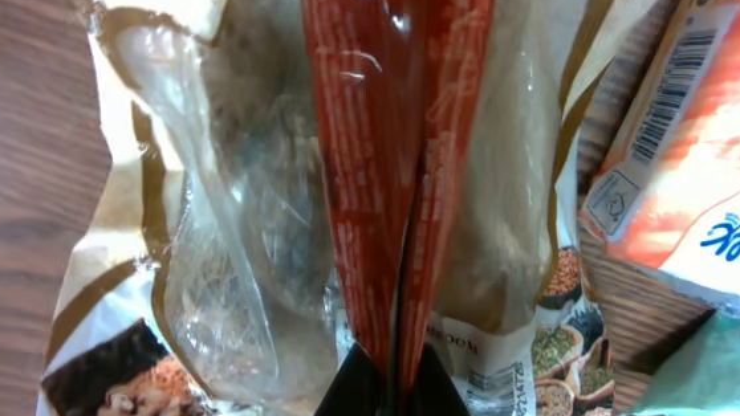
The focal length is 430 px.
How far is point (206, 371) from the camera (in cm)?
10.5
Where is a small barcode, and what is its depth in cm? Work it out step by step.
Position in the image: (692, 45)
Edges: (641, 162), (700, 30)
Size in pixels = sqrt((700 - 641)^2 + (162 - 30)^2) = 145 px
Real size: about 2.6 cm
Depth = focal length * real size / size in pixels = 430 * 2.6 / 145 = 7.7 cm
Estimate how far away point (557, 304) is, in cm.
9.2
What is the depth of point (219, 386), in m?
0.106
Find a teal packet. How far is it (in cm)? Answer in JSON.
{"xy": [738, 392], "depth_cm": 9.7}
